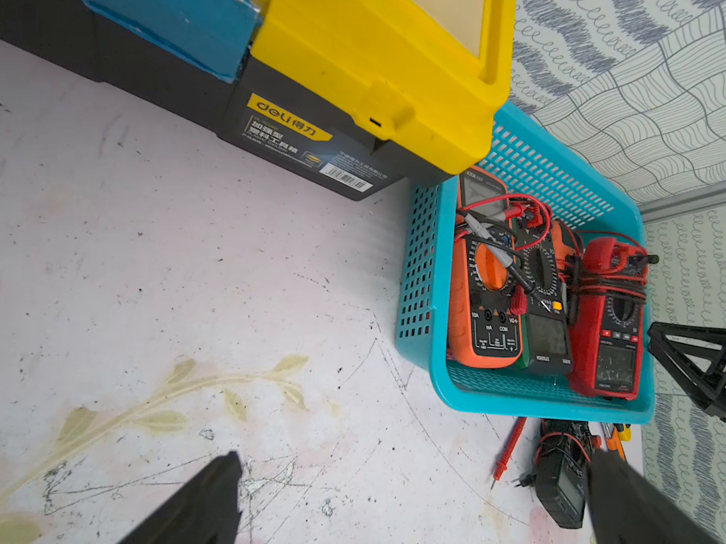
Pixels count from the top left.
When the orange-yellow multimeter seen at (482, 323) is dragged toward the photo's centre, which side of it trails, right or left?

Right.

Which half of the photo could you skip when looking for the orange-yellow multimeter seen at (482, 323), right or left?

Left.

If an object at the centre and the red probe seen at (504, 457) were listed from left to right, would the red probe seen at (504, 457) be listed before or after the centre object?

After.

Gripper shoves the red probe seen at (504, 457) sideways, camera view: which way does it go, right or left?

Right.

